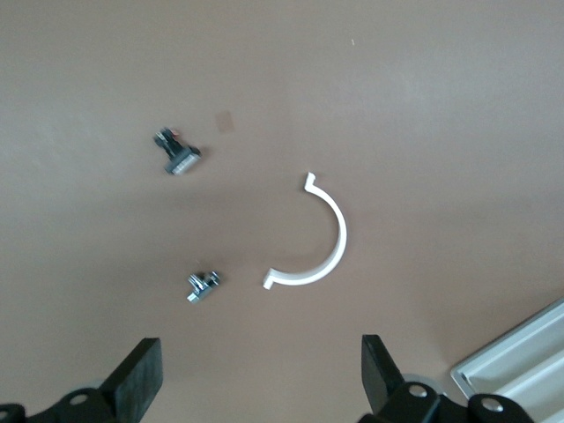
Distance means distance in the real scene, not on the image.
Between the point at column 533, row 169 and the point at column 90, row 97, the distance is 67.1 centimeters.
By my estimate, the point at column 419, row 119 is 49.9 centimeters from the camera.
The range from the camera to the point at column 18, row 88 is 49.6 centimeters.
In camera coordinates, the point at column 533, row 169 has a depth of 51.3 centimeters.
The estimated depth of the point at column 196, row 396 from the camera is 60.7 centimeters.
